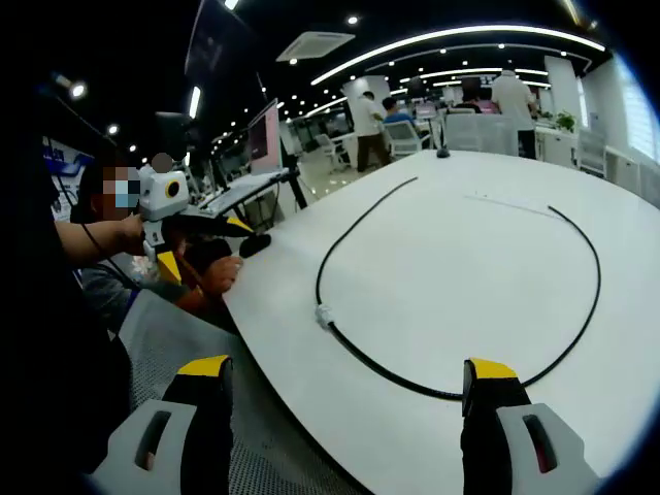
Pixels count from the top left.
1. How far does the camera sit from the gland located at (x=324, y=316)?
292 mm.
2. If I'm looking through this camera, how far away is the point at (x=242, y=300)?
396 mm.
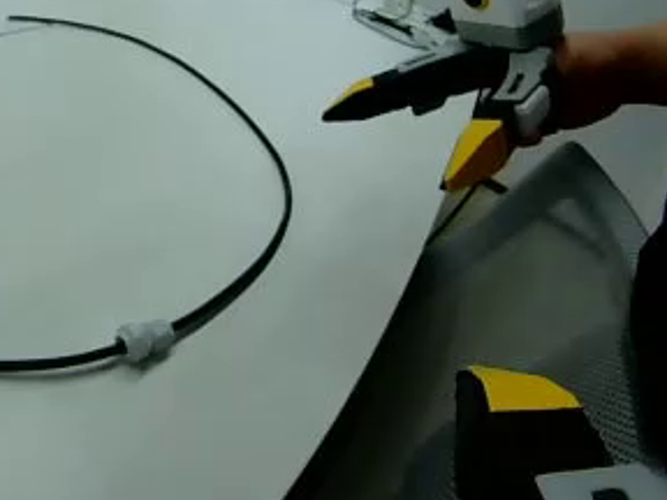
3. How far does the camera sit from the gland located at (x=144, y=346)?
261 mm.
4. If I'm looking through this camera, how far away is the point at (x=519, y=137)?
275 mm.
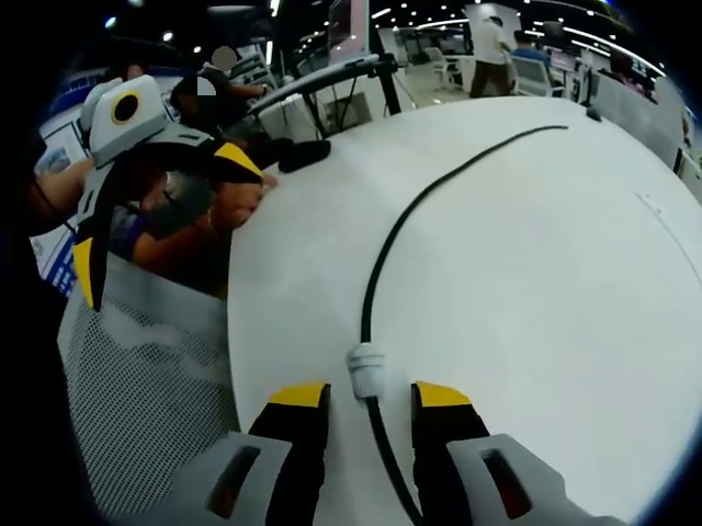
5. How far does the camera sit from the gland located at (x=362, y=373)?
127 mm.
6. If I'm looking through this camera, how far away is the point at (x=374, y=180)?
273 mm.
